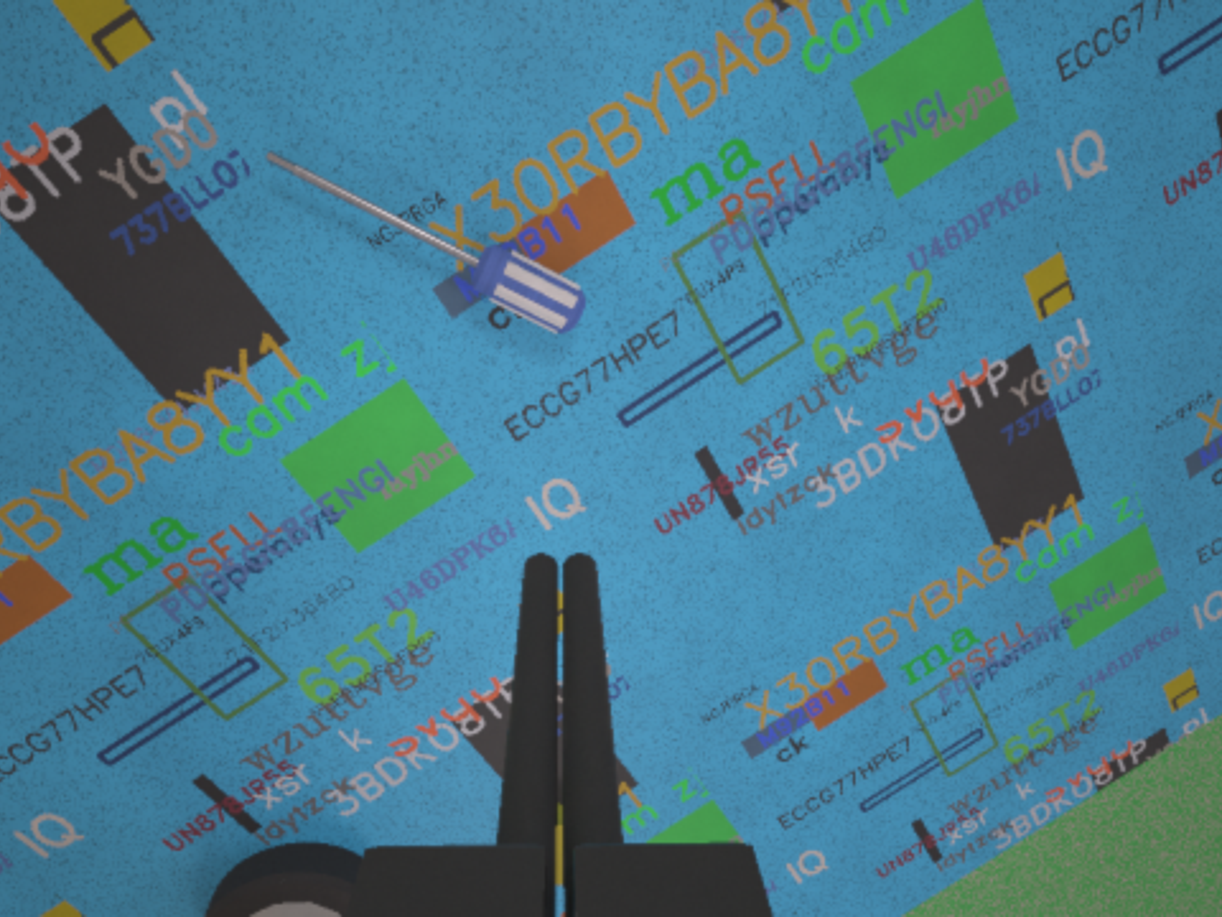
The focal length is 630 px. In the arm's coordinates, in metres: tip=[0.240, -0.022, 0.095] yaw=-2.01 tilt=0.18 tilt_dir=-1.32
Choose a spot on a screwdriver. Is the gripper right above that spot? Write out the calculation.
Screwdriver: pixel (495, 266)
Going straight down, the gripper lands at: (507, 403)
Error right in the picture ≈ -0.004 m
Error up in the picture ≈ 0.056 m
Picture right, in the arm's axes = (cos(yaw), sin(yaw)) = (cos(-2.01), sin(-2.01)) = (-0.425, -0.905)
Picture up, in the arm's axes = (-sin(yaw), cos(yaw)) = (0.905, -0.425)
Move = error right × picture right + error up × picture up = -0.004 × (-0.425, -0.905) + 0.056 × (0.905, -0.425) = (0.052, -0.020) m
Goal = tip + move = (0.240, -0.022) + (0.052, -0.020) = (0.292, -0.042) m
Distance to move = √(0.052² + (-0.020)²) = 0.056 m
Lined up (within 0.02 m)? 0.056 ≥ 0.02, so no
